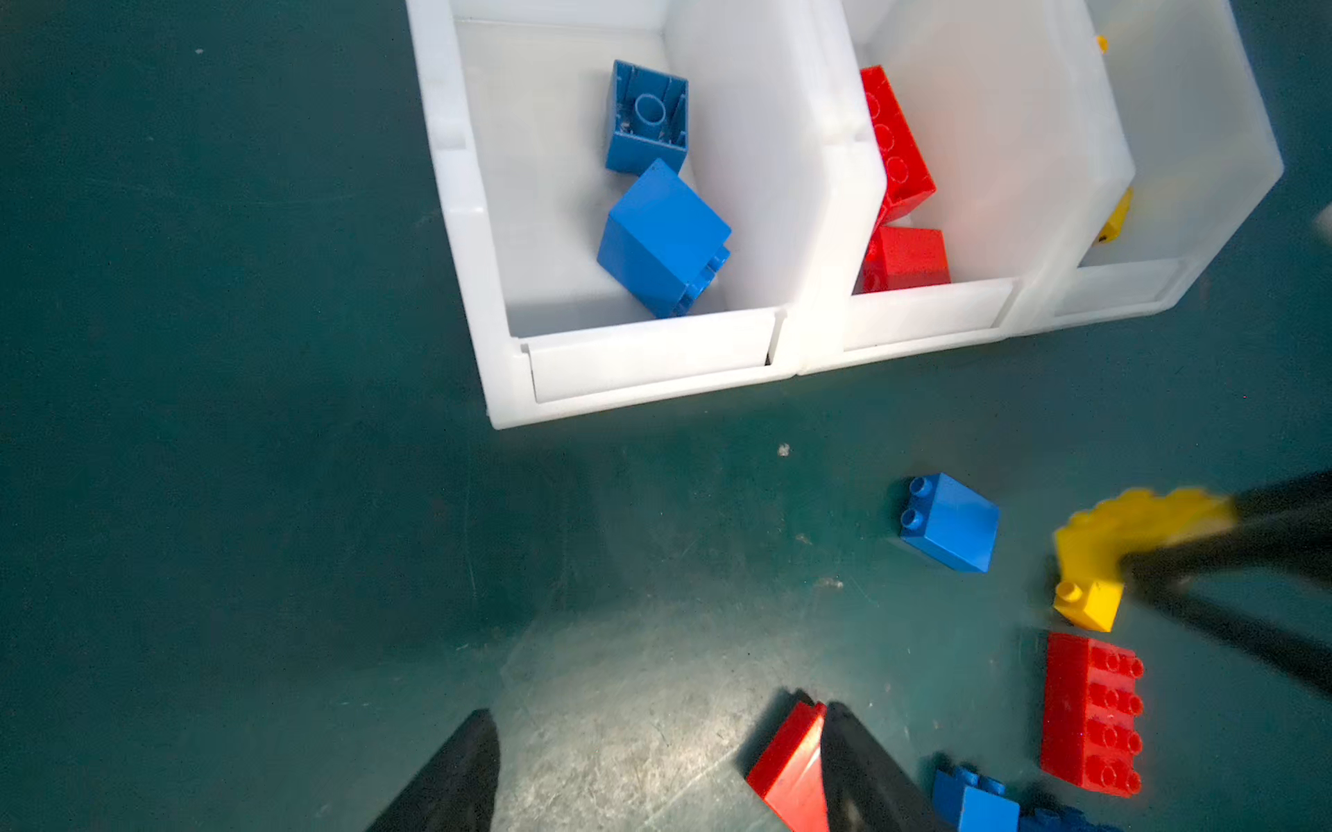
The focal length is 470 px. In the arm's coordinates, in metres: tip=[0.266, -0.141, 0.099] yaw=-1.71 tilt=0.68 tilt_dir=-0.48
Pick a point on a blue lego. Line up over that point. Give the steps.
Blue lego: at (663, 252)
Where the gripper would land: (592, 621)
Gap right in the image ≈ 0.019 m
Gap up in the image ≈ 0.128 m
Image right, in the arm's axes = (cos(yaw), sin(yaw)) = (cos(-1.71), sin(-1.71)) = (-0.139, -0.990)
Image up, in the arm's axes = (-sin(yaw), cos(yaw)) = (0.990, -0.139)
Move = gap right × image right + gap up × image up = 0.019 × (-0.139, -0.990) + 0.128 × (0.990, -0.139) = (0.124, -0.037) m
Goal = tip + move = (0.266, -0.141) + (0.124, -0.037) = (0.390, -0.178) m
Length of the move = √(0.124² + (-0.037)²) = 0.129 m
Lined up before the move (within 0.02 m)? 0.129 ≥ 0.02, so no
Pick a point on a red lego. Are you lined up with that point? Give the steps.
Red lego: at (1089, 738)
Where the gripper would land: (592, 621)
Gap right in the image ≈ 0.233 m
Gap up in the image ≈ -0.059 m
Image right, in the arm's axes = (cos(yaw), sin(yaw)) = (cos(-1.71), sin(-1.71)) = (-0.139, -0.990)
Image up, in the arm's axes = (-sin(yaw), cos(yaw)) = (0.990, -0.139)
Move = gap right × image right + gap up × image up = 0.233 × (-0.139, -0.990) + (-0.059) × (0.990, -0.139) = (-0.091, -0.222) m
Goal = tip + move = (0.266, -0.141) + (-0.091, -0.222) = (0.175, -0.363) m
Length of the move = √((-0.091)² + (-0.222)²) = 0.240 m
Lined up (within 0.02 m)? 0.240 ≥ 0.02, so no
